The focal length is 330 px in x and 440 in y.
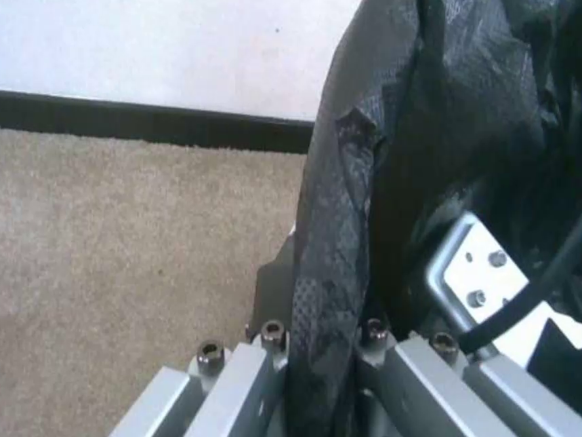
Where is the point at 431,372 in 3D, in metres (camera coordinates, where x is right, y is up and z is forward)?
(0.034, -0.028, 0.079)

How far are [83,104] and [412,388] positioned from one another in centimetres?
57.7

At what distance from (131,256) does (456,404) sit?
0.465 m

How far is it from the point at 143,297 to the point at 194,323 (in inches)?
2.90

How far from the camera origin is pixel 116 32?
0.441 metres

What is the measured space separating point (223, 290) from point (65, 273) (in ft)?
0.688

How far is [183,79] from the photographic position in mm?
499

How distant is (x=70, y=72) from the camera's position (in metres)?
0.472

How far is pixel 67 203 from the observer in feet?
1.568

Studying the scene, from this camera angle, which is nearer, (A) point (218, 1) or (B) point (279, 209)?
(A) point (218, 1)

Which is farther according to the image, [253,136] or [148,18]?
[253,136]

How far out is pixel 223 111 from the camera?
1.795ft

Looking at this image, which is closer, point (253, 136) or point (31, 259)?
point (31, 259)

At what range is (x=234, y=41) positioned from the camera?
469 mm

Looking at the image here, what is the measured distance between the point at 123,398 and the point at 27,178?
312 mm

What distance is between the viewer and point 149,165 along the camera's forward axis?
0.538 meters

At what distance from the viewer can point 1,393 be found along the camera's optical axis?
0.347 metres

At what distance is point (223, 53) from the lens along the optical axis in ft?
1.567

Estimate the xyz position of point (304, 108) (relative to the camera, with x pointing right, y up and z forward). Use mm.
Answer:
(22, 137, 557)

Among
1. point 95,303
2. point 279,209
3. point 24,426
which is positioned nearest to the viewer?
point 24,426

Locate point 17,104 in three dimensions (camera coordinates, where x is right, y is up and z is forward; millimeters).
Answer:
(-423, 133, 494)

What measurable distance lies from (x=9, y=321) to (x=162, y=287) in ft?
0.591

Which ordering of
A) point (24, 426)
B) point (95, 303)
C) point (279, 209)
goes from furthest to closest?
point (279, 209), point (95, 303), point (24, 426)
